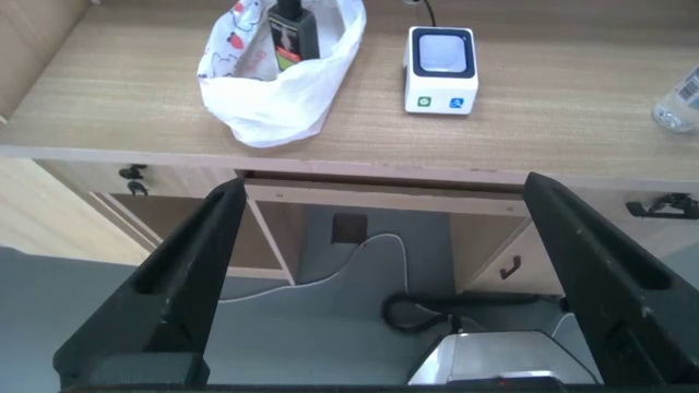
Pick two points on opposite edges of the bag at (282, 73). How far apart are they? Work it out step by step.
Actual span ≈ 19.3 cm
Endpoints: (198, 73), (344, 73)
Span in the image = 344 - 198 = 146 px
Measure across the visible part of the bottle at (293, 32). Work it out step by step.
Actual span ≈ 6.7 cm
Endpoints: (272, 37), (317, 28)
Span in the image = √((317 - 272)² + (37 - 28)²) = 46 px
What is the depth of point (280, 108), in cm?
44.0
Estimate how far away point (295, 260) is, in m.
1.095
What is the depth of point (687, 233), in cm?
65.2
